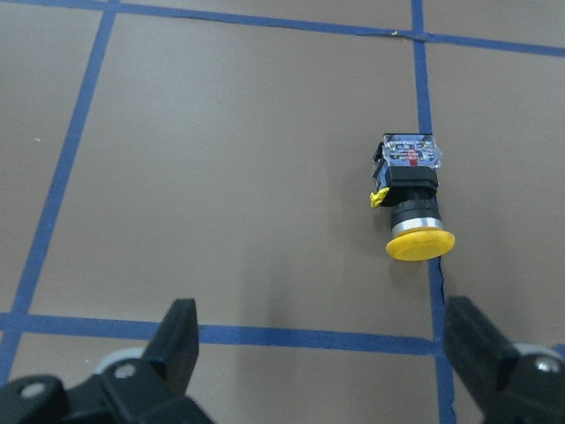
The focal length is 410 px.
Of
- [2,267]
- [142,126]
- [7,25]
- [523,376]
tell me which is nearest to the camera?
[523,376]

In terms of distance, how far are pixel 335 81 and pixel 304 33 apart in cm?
5.1

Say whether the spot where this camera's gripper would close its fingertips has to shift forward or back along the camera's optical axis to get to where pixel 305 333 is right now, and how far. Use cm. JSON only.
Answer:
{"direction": "forward", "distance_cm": 7.8}

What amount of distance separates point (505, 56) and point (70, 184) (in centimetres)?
33.8

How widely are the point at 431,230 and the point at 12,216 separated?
0.247m

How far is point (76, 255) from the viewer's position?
0.799ft

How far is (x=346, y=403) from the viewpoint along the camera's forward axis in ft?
0.738

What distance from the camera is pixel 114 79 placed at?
29.2cm

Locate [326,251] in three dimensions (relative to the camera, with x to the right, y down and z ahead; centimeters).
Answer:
(2.3, 2.5, 25.8)

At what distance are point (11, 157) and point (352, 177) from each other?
222mm

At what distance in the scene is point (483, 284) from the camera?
0.258m

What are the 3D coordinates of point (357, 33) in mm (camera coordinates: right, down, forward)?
(54, -141, 328)

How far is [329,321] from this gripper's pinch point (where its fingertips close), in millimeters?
87

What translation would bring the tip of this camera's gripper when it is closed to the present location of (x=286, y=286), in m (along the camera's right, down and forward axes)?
(-0.013, 0.007, 0.088)

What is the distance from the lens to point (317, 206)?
26.9 centimetres

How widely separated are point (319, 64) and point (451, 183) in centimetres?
13.1

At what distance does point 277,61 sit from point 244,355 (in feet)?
0.688

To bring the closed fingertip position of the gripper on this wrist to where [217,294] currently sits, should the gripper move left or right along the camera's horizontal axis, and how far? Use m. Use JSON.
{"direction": "left", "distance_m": 0.054}

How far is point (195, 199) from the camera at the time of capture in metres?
0.263

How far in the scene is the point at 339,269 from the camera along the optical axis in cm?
25.4

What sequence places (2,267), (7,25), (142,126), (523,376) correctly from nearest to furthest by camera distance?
(523,376) → (2,267) → (142,126) → (7,25)

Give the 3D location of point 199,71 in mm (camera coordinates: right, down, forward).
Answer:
(-66, -102, 301)

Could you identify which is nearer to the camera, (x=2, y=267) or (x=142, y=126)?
(x=2, y=267)

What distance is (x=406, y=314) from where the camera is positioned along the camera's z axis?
0.247 m

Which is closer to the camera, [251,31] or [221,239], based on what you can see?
[221,239]

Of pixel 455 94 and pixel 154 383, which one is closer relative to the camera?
pixel 154 383

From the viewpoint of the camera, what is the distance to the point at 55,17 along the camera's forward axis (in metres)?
0.309
